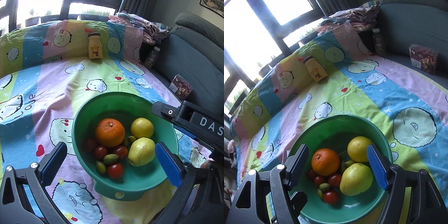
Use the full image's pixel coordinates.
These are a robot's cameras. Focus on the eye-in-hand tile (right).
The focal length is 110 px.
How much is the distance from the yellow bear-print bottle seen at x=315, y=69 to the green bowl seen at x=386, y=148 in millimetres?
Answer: 452 millimetres
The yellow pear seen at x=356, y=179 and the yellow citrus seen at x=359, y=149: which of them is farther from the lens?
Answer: the yellow citrus
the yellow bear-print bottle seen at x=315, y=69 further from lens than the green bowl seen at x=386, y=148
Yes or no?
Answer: yes
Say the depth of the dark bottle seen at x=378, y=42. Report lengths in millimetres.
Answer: 446 millimetres
